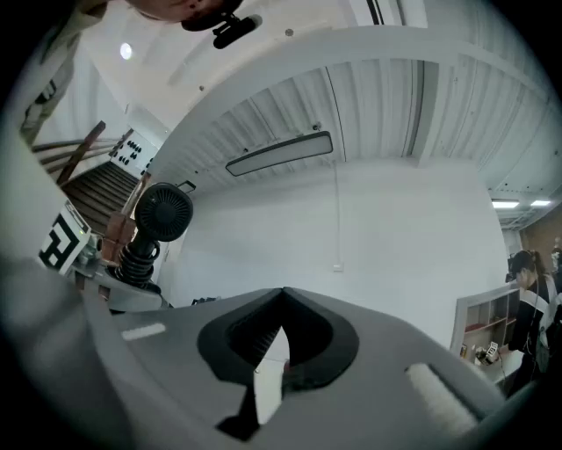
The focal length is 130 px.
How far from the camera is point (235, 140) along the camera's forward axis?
1.339 m

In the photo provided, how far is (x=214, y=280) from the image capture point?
1.540 m

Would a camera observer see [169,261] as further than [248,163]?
Yes

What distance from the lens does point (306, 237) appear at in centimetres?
128.0

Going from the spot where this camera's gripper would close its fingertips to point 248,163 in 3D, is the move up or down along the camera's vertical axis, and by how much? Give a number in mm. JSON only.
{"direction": "up", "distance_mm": 639}

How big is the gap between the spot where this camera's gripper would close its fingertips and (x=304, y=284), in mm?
1135

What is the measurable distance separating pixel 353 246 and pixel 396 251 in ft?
1.220

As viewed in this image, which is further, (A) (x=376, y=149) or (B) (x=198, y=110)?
(A) (x=376, y=149)

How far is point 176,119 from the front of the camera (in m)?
0.951

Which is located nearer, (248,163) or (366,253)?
(366,253)

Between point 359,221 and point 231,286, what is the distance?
5.046ft

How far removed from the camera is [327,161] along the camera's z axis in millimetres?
1457

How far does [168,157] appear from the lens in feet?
5.004

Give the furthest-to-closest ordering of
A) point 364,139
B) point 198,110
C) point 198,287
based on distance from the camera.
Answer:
point 198,287 → point 364,139 → point 198,110

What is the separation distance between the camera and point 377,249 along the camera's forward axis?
0.963 m

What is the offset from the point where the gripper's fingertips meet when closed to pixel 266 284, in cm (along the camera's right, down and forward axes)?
(-15.3, 57.6, 114.1)

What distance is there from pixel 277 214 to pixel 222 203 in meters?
1.171

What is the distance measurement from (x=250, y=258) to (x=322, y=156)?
1.442 meters

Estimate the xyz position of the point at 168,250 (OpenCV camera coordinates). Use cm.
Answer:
(-266.3, 66.5, 248.8)

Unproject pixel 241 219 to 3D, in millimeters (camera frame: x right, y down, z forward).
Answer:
(-573, -31, 1783)

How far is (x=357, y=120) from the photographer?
93.8 cm

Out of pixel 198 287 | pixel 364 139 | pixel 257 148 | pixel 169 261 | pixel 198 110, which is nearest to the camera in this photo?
pixel 198 110

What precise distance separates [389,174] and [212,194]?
9.341ft

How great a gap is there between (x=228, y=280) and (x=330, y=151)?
1721mm

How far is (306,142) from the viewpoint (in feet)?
3.104

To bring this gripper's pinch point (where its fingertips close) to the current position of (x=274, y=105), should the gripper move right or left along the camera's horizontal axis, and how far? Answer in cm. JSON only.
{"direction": "left", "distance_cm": 6.4}

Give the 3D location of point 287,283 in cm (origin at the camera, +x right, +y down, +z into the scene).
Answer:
(4.8, 57.7, 116.7)
